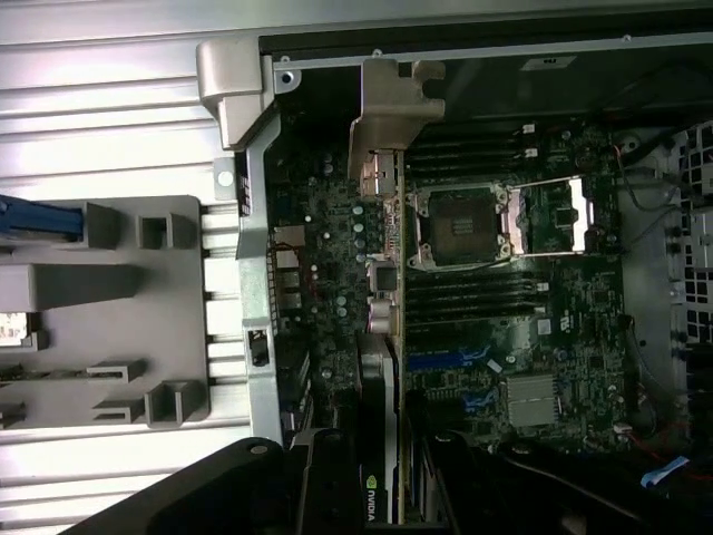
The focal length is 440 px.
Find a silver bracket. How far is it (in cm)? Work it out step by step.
Pixel: (236, 83)
Endpoints: (233, 38), (240, 149)
Apparent size = √((240 - 233)² + (149 - 38)²) = 111 px
Actual size ≈ 5.8 cm
Depth = focal length × actual size / apparent size = 440 × 5.8 / 111 = 23.0 cm
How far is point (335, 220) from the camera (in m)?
0.385
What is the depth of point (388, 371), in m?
0.140
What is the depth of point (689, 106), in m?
0.364
